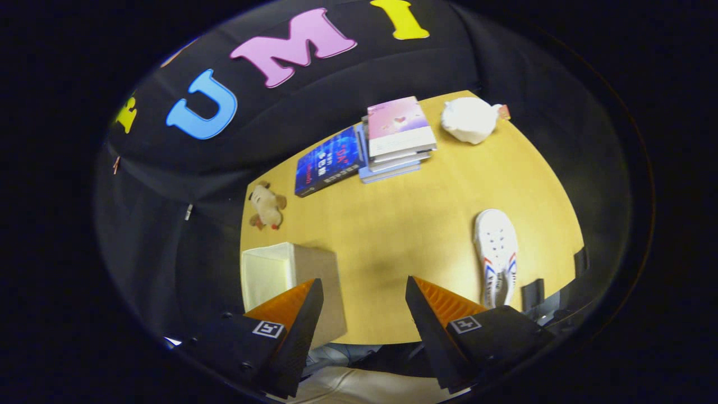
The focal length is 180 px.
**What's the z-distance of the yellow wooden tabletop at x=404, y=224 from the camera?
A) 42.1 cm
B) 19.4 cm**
A) 42.1 cm

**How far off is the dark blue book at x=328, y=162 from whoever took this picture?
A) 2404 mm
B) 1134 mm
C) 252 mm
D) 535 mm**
D) 535 mm

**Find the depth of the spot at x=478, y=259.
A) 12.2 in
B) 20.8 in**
A) 12.2 in

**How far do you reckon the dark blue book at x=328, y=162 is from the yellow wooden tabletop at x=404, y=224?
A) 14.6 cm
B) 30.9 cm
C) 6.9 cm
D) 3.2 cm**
B) 30.9 cm

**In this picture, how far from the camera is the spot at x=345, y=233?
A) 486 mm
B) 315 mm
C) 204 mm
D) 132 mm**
A) 486 mm

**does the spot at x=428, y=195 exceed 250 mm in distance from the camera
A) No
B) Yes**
B) Yes

